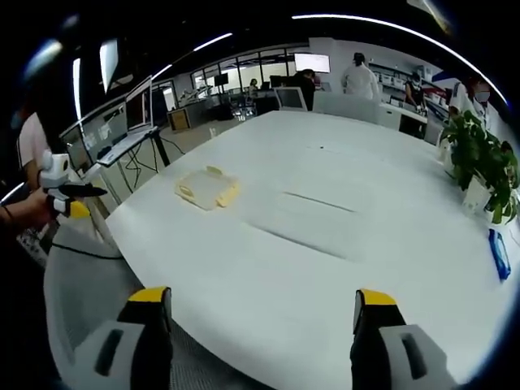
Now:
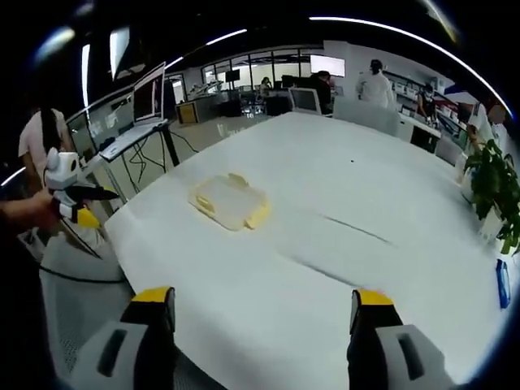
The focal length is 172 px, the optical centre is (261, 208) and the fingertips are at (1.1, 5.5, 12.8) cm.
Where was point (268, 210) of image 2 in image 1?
[238, 190]
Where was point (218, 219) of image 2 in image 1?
[196, 202]
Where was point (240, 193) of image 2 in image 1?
[215, 180]
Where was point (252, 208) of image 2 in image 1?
[223, 190]
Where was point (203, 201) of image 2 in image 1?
[184, 189]
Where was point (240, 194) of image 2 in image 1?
[215, 181]
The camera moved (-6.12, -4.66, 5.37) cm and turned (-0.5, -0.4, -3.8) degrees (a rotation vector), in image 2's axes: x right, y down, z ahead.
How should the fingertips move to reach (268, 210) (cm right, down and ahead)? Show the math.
Same point in image 1: (238, 190)
Lens distortion: small
Without the rotation = (238, 190) rotated by (0.5, 0.4, 3.8) degrees = (240, 187)
Disparity in x = 240 - 268 = -28 px
Pixels from centre = 240 - 261 = -21 px
Depth = (focal length * move right - pixels from centre * move ahead) / disparity = (172 * (-6.12) - (-21) * 5.37) / (-28) = (-1052.64 - (-112.77)) / (-28) = -939.87 / (-28) = 33.6 cm
Right of the camera = (x - centre x) * depth / focal length = (268 - 261) * 33.6 / 172 = 1.4 cm
Down from the camera = (y - centre y) * depth / focal length = (210 - 208) * 33.6 / 172 = 0.4 cm
From the fingertips = (right, down, depth) - fingertips = (1.4, 0.4, 33.6) - (1.1, 5.5, 12.8) = (0.3, -5.1, 20.8) cm
Between the fingers? no
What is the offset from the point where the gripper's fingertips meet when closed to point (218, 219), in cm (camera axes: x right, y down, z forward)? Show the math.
Same point in image 1: (196, 202)
Lens distortion: small
Without the rotation = (196, 202) rotated by (0.5, 0.4, 3.8) degrees = (198, 196)
Disparity in y = 196 - 219 = -23 px
Pixels from centre = 196 - 208 = -12 px
Depth = (focal length * move down - pixels from centre * move ahead) / disparity = (172 * (-4.66) - (-12) * 5.37) / (-23) = (-801.52 - (-64.44)) / (-23) = -737.08 / (-23) = 32.0 cm
Right of the camera ~ -8.3 cm
Down from the camera ~ 2.2 cm
From the fingertips = (right, down, depth) - fingertips = (-8.3, 2.2, 32.0) - (1.1, 5.5, 12.8) = (-9.4, -3.3, 19.2) cm
Between the fingers? no
